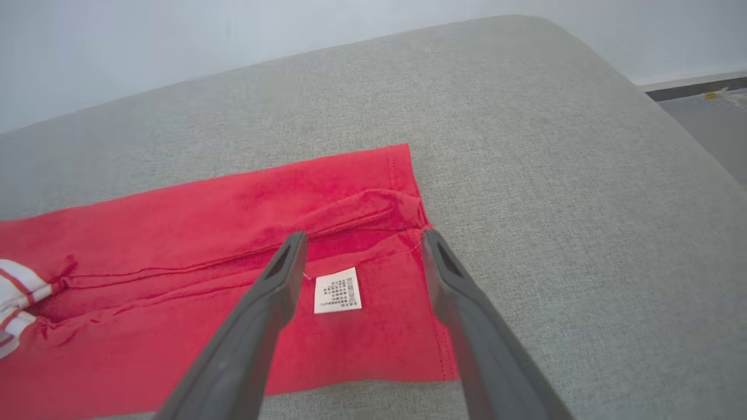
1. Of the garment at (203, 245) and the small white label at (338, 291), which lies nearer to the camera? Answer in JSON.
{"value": "small white label"}
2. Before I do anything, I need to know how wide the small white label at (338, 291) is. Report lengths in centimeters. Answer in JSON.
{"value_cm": 2.7}
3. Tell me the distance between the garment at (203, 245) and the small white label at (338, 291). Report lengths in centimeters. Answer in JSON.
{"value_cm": 11.3}
